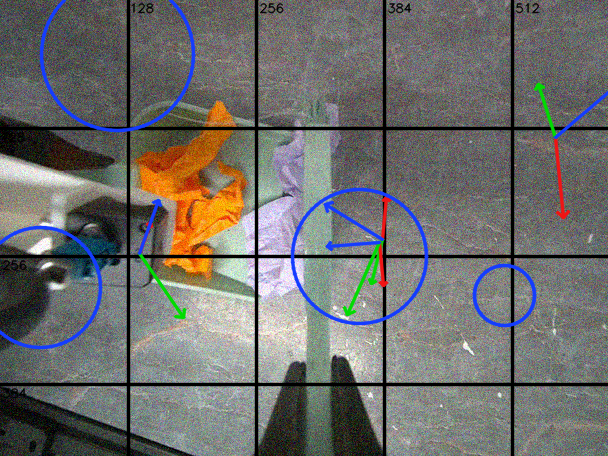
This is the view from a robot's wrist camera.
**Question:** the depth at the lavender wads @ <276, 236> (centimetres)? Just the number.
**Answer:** 22.8

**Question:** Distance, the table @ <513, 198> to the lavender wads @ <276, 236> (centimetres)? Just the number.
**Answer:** 22.3

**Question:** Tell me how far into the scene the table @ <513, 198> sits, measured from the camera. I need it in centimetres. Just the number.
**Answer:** 22.8

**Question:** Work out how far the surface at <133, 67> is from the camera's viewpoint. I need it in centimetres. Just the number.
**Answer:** 23.8

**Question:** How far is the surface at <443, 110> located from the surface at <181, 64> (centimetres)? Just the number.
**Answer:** 24.1

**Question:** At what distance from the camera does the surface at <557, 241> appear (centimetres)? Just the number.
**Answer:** 22.8

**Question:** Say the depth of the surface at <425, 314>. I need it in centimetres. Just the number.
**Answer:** 23.8

